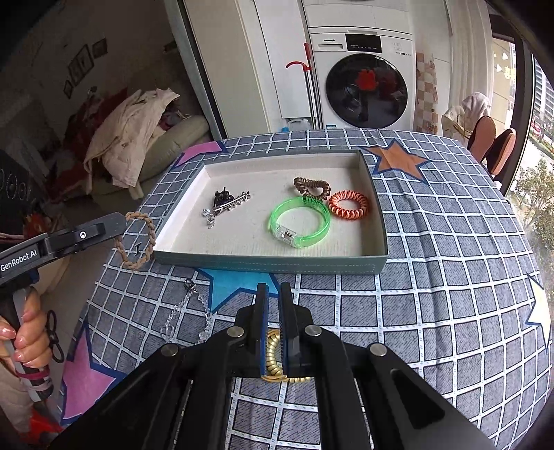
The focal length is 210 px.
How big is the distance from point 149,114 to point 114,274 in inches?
40.34

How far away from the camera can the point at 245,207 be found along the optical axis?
0.322 meters

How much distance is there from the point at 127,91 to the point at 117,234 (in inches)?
74.04

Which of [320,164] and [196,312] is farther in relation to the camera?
[320,164]

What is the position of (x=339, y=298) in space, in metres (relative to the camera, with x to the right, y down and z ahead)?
(0.070, 0.064, 0.206)

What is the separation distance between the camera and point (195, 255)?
0.779 feet

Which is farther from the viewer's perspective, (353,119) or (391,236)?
(353,119)

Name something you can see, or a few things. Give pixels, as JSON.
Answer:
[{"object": "clear bead chain", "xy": [187, 315]}, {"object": "braided brown bracelet", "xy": [137, 241]}, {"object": "orange coil hair tie", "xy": [348, 204]}, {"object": "green bangle", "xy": [300, 225]}, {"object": "gold coil bracelet", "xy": [272, 350]}, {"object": "brown coil hair tie", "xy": [312, 187]}]

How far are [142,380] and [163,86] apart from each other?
163.8cm

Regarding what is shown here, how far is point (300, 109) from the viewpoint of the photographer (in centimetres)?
119.8

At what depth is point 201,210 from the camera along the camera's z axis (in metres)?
0.342

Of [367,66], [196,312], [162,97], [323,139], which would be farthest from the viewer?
[162,97]

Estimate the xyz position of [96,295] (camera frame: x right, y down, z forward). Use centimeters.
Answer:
(-31.2, 10.6, 27.4)

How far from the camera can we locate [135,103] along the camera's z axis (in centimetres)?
93.0

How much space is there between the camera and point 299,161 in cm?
35.3

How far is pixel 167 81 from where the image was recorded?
40.92 inches

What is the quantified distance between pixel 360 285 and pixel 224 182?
29.8 centimetres

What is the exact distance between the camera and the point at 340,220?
268 millimetres
